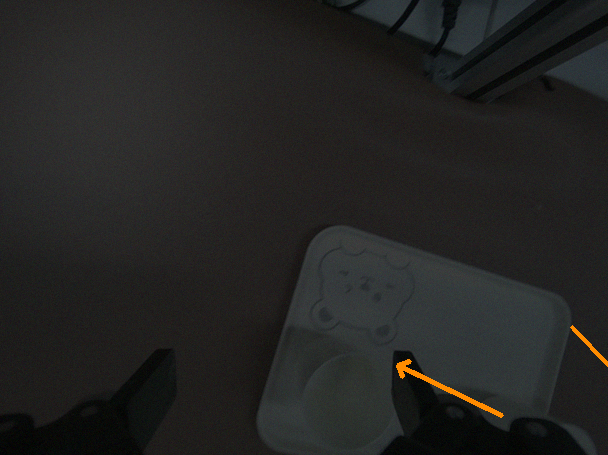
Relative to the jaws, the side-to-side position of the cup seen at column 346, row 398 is 4.8 cm right.
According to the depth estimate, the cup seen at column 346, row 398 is 35.3 cm from the camera.
